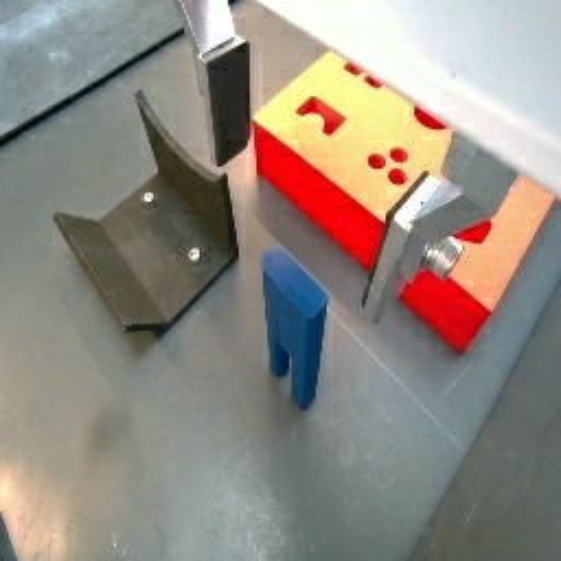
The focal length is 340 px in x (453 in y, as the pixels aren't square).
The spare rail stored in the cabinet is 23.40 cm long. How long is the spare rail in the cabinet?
The spare rail is 23.40 cm long.
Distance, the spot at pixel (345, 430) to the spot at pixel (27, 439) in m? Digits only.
0.230
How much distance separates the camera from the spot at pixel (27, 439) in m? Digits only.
0.248
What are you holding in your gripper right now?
I'm not holding anything; the gripper's fingers are open and apart.
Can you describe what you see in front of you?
A blue two-pronged piece sits on a grey surface, near a dark angled bracket fastened with screws. Behind them is a red block with a yellow-orange top that has several shaped cutouts. Two gripper fingers reach in from the top and right of the view.
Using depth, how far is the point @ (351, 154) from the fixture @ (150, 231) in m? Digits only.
0.188
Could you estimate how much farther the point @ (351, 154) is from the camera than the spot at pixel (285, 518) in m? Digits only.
0.069
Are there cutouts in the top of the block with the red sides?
Yes, its top has several cutouts of different shapes.
